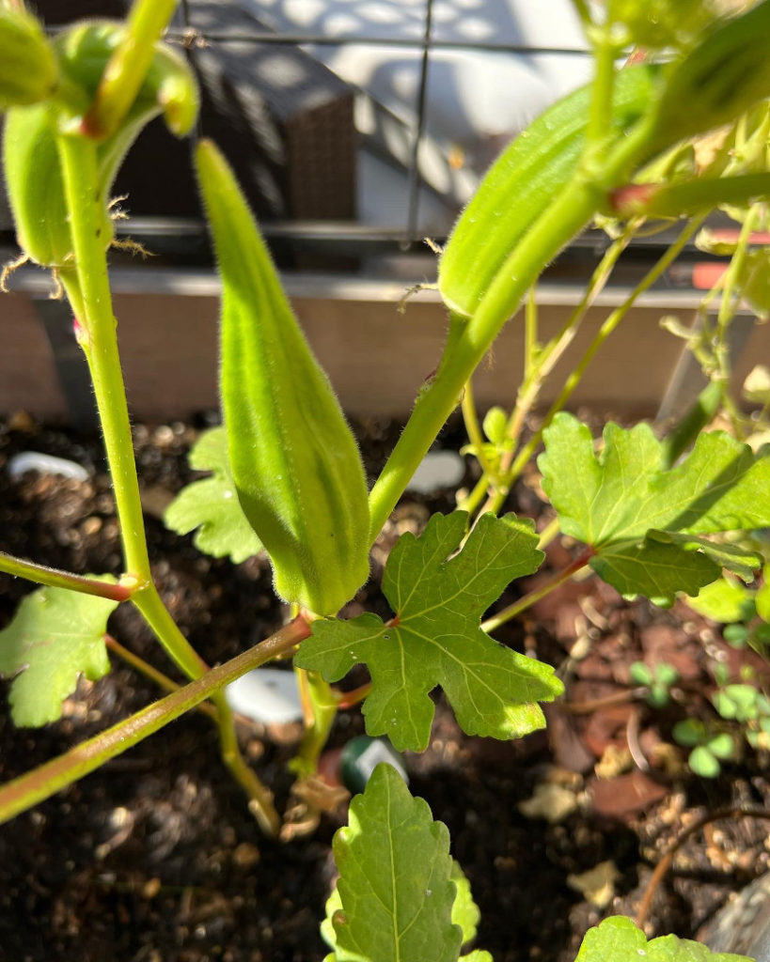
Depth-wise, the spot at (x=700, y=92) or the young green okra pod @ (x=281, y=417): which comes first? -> Should be the spot at (x=700, y=92).
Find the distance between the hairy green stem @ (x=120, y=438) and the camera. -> About 28.5 centimetres from the camera.
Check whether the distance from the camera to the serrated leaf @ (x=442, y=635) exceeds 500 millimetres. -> No.
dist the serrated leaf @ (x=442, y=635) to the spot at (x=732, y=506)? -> 9.1 centimetres or so.
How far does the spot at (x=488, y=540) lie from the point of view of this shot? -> 32.0 centimetres or so.
